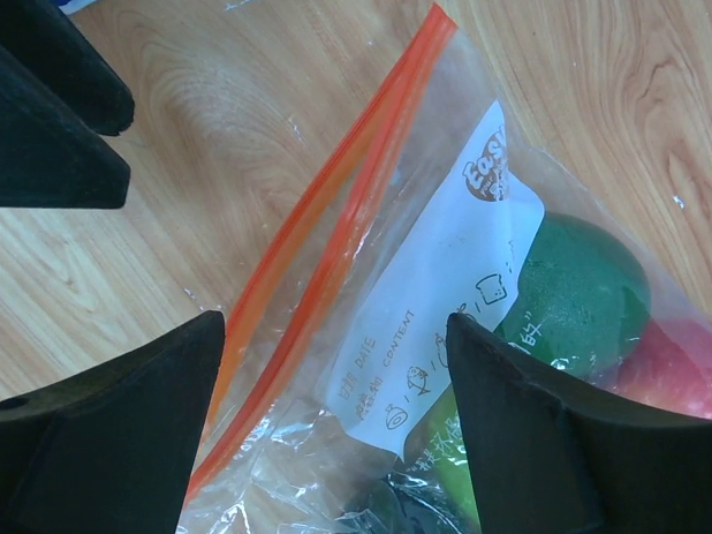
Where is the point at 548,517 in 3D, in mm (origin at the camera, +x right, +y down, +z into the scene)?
(32, 41, 73)

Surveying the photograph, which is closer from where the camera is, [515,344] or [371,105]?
[515,344]

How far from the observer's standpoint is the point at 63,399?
77 millimetres

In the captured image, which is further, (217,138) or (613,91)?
(613,91)

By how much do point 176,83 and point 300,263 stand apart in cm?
9.2

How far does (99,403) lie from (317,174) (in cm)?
14.4

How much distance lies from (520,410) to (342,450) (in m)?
0.164

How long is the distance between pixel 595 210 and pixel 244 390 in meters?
0.199

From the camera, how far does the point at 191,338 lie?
0.118 meters

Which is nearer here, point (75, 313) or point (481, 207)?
point (481, 207)

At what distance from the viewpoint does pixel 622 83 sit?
0.219 metres

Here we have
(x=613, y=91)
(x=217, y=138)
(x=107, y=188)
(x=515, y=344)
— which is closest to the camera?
(x=107, y=188)

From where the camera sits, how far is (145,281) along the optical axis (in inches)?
7.77

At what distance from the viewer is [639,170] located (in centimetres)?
23.2

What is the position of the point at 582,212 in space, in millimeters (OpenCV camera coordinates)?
(117, -28, 231)

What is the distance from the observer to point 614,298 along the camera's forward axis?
6.70 inches

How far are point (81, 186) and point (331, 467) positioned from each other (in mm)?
188

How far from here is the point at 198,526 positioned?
22.9 cm

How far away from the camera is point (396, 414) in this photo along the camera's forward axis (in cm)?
18.6

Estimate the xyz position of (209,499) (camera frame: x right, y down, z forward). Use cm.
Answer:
(-7.5, 11.9, 22.6)

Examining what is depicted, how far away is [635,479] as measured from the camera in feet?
0.174

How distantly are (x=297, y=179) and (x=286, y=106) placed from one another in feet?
0.102

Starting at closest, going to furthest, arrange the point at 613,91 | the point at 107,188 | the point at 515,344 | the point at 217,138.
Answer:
the point at 107,188 < the point at 515,344 < the point at 217,138 < the point at 613,91
